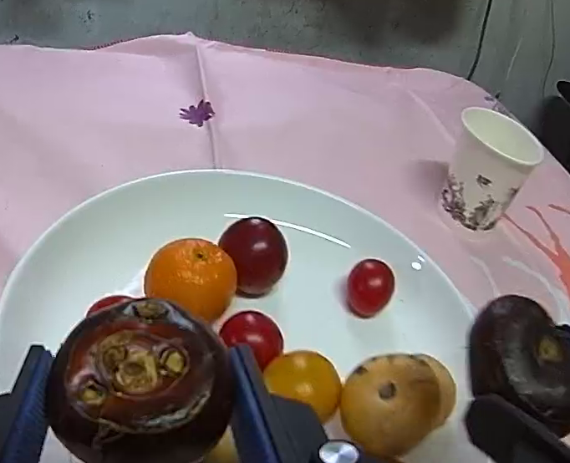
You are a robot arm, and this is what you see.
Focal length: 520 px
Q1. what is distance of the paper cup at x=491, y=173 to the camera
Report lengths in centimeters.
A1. Approx. 35.6 centimeters.

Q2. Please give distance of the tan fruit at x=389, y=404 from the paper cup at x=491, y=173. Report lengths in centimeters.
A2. Approx. 21.8 centimeters.

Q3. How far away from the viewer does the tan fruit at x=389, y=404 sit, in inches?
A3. Approx. 7.9 inches.

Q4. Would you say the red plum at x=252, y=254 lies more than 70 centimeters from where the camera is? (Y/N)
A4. N.

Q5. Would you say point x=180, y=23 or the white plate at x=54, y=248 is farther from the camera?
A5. Point x=180, y=23.

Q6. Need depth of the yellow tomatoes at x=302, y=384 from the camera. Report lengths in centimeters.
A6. Approx. 21.7 centimeters.

